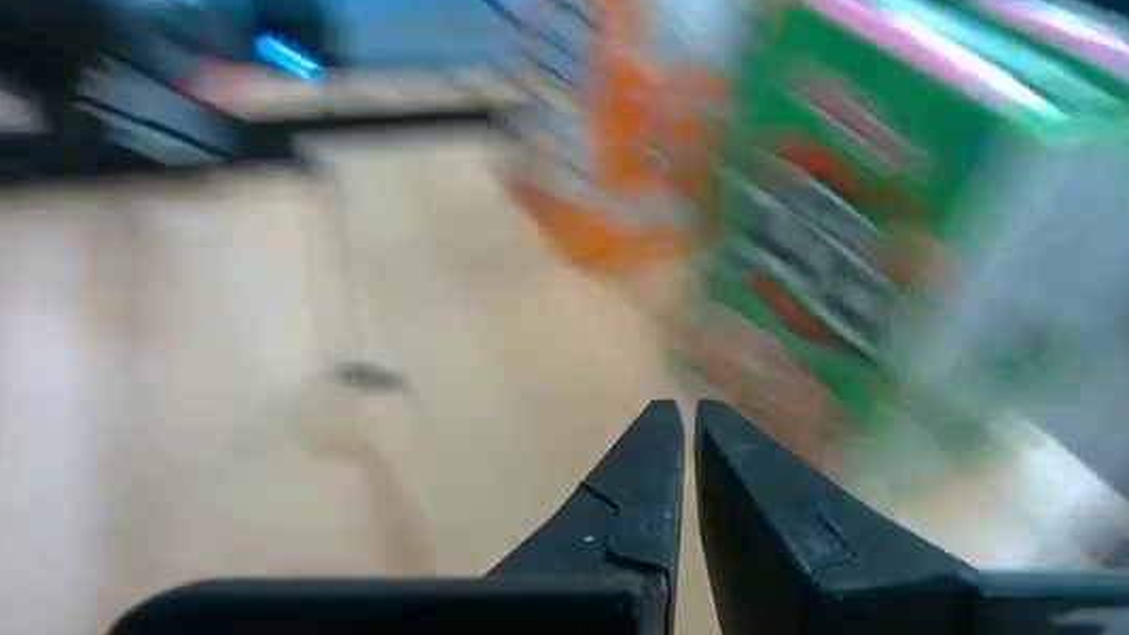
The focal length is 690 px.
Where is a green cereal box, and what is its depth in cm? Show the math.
Pixel: (897, 250)
Edges: (843, 404), (963, 45)
Size in pixels = √((963 − 843)² + (404 − 45)²) = 379 px
Real size ≈ 8.0 cm
Distance from the camera = focal length × real size ÷ size in pixels = 690 × 8.0 ÷ 379 = 14.6 cm
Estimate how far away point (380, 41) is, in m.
2.813
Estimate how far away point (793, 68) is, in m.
0.154
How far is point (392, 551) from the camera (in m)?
0.319
